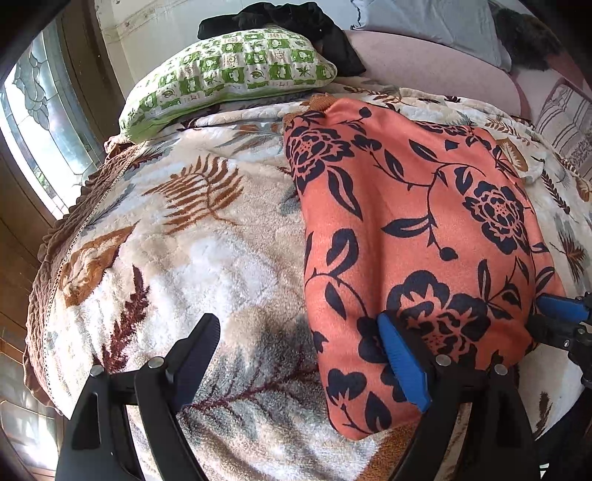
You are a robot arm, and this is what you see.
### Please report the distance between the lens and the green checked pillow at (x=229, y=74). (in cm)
approx. 33 centimeters

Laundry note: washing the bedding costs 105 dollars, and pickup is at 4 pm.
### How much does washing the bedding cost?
105 dollars

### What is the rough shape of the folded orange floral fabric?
Roughly rectangular

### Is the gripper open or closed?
Open

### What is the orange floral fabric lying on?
The orange floral fabric is lying on a cream blanket with a leaf pattern.

